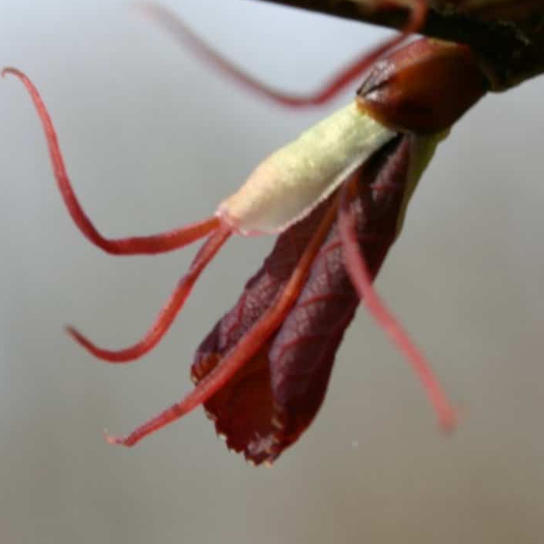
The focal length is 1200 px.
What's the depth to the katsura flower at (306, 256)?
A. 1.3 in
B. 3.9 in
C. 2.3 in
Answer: A
